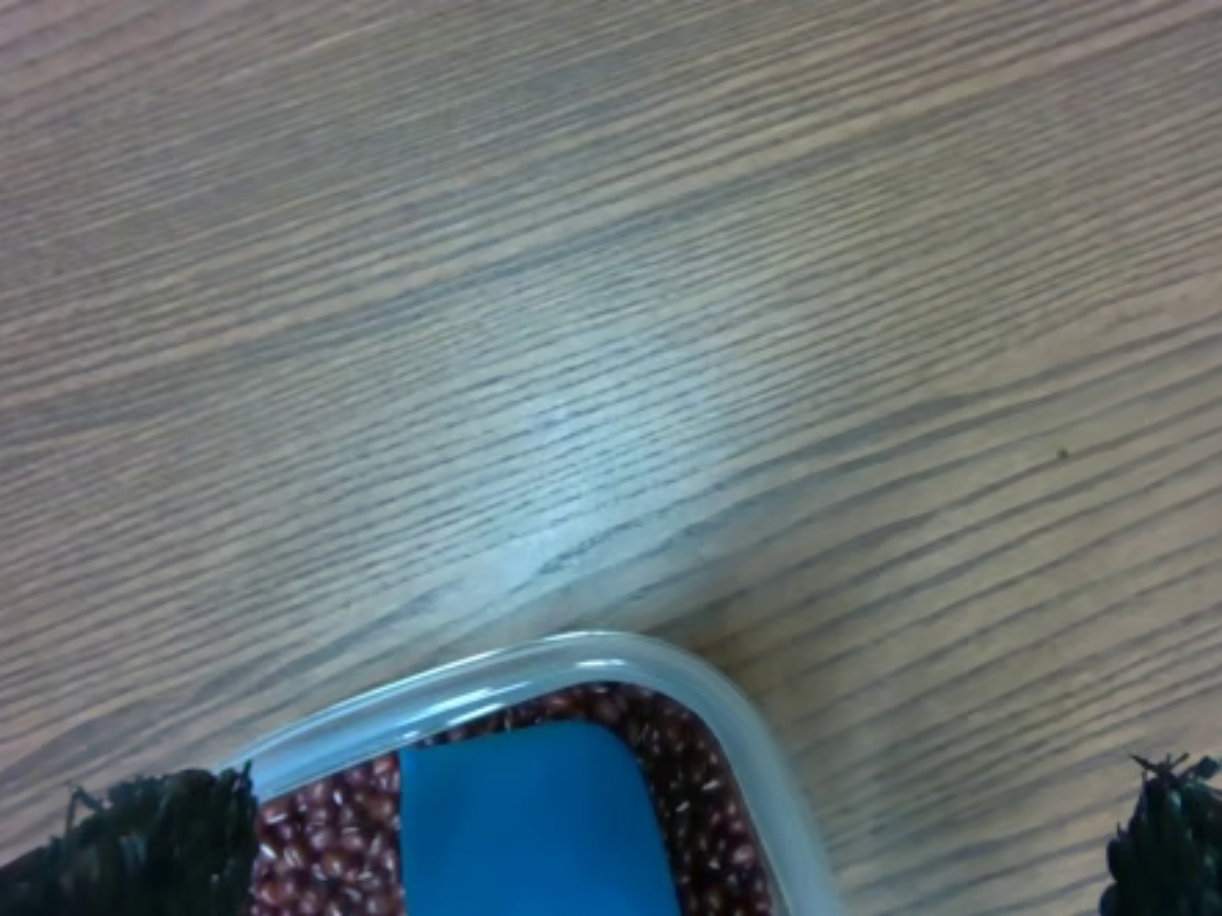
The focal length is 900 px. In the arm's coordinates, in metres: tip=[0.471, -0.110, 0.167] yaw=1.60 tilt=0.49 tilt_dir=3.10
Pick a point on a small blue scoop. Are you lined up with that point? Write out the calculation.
Small blue scoop: pixel (533, 856)
Going straight down, the gripper lands at: (678, 677)
Error right in the picture ≈ -0.027 m
Error up in the picture ≈ -0.029 m
Picture right, in the arm's axes = (cos(yaw), sin(yaw)) = (cos(1.60), sin(1.60)) = (-0.029, 1.000)
Picture up, in the arm's axes = (-sin(yaw), cos(yaw)) = (-1.000, -0.029)
Move = error right × picture right + error up × picture up = -0.027 × (-0.029, 1.000) + (-0.029) × (-1.000, -0.029) = (0.030, -0.026) m
Goal = tip + move = (0.471, -0.110) + (0.030, -0.026) = (0.501, -0.136) m
Length of the move = √(0.030² + (-0.026)²) = 0.040 m
Lined up (within 0.02 m)? 0.040 ≥ 0.02, so no
